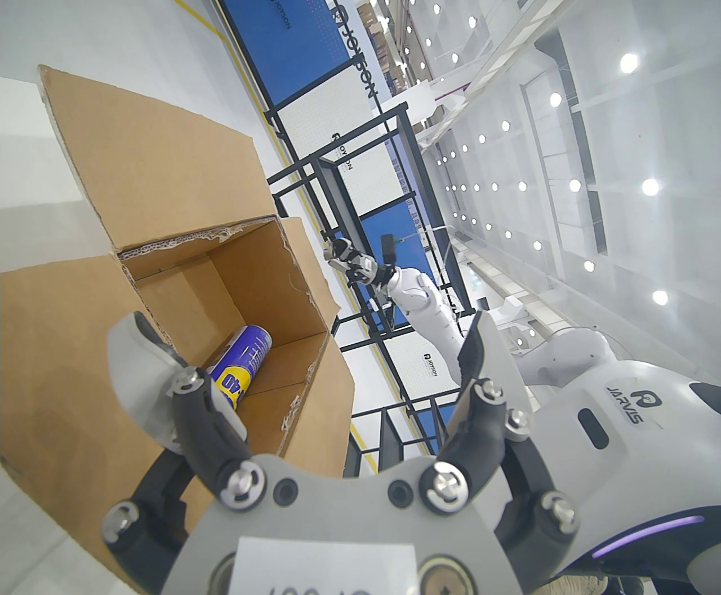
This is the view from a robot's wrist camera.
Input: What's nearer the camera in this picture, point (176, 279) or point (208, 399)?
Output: Point (208, 399).
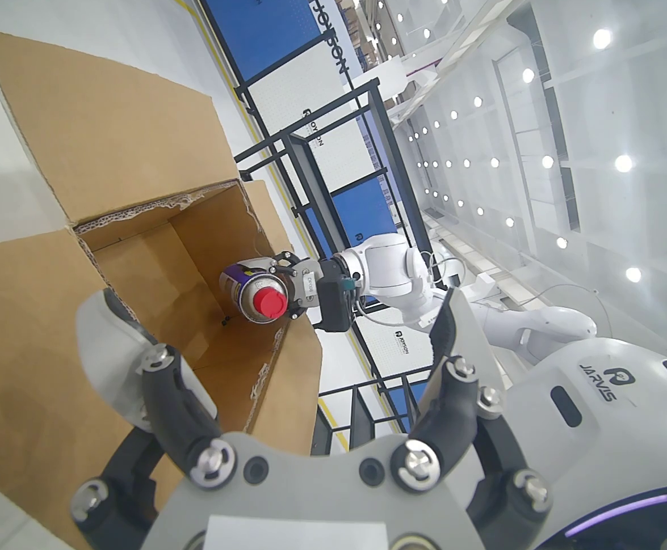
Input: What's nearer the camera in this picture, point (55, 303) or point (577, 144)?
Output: Point (55, 303).
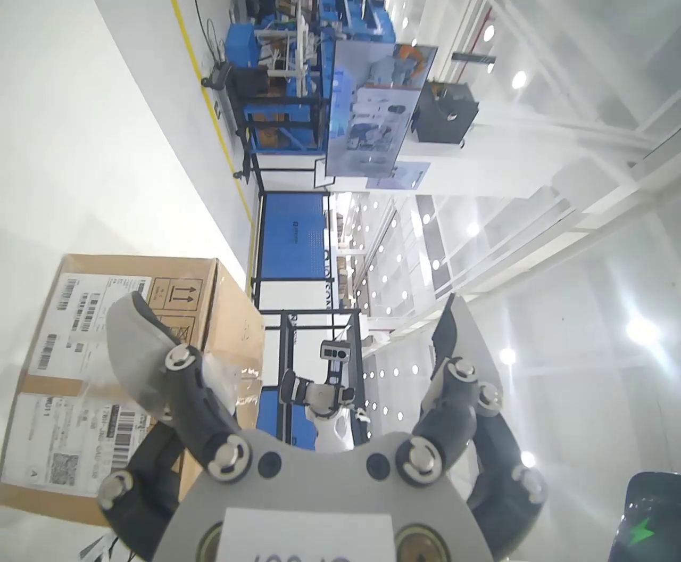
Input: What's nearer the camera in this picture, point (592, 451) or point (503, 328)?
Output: Point (592, 451).
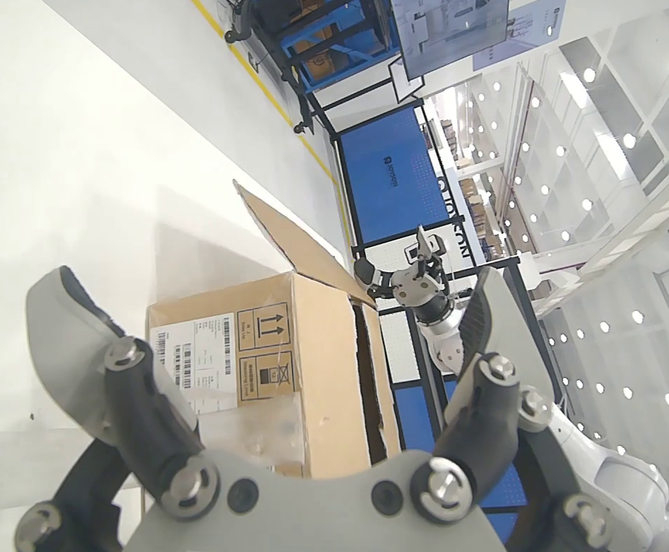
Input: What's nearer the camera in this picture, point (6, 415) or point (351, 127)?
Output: Point (6, 415).
